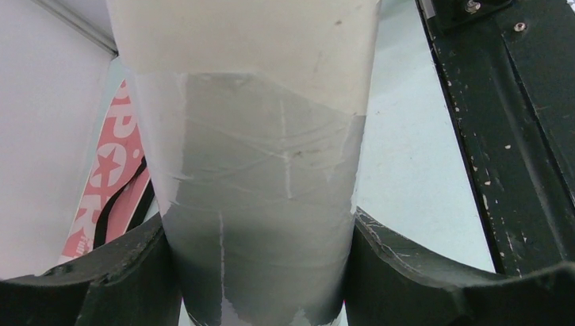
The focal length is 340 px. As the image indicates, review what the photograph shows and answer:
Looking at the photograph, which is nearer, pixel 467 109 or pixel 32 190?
pixel 467 109

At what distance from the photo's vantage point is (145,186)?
55.8 cm

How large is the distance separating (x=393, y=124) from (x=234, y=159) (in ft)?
1.139

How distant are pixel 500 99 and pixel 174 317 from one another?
1.156ft

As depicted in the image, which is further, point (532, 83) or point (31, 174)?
point (31, 174)

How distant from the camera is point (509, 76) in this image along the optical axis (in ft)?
1.123

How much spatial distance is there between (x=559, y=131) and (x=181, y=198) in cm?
34.5

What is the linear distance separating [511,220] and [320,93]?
302 mm

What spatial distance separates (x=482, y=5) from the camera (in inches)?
14.81

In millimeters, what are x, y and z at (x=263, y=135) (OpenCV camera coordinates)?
(-5, -6, 68)

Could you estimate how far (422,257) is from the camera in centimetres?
8.5

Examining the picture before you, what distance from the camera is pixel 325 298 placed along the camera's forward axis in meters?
0.102

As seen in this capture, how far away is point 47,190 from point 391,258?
0.774m

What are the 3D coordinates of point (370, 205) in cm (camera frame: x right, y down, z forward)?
(8.8, 4.5, 36.8)

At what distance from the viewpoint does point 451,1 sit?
1.306 feet

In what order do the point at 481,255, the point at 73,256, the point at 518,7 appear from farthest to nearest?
the point at 73,256 → the point at 518,7 → the point at 481,255

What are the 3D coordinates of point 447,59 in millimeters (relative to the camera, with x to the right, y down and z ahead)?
(177, -114, 383)

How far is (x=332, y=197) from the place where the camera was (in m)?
0.083

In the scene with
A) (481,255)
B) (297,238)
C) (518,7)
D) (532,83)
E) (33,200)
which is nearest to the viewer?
(297,238)

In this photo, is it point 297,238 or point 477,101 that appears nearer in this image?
point 297,238

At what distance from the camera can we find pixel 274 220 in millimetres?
79

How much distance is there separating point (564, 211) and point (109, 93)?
33.52 inches

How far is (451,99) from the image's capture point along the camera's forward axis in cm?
36.7
